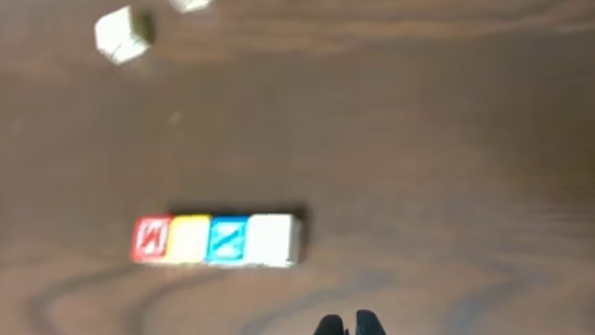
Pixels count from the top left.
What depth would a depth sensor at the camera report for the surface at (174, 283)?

around 40.0 centimetres

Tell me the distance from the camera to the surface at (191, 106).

around 44.6 centimetres

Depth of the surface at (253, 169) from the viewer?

around 40.7 centimetres

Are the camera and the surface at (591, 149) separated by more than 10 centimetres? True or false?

true

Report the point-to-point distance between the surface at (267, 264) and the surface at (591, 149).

around 23.7 centimetres

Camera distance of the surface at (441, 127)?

around 36.5 centimetres

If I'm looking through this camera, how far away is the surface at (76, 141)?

around 47.7 centimetres

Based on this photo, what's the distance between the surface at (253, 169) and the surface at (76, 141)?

around 18.0 centimetres

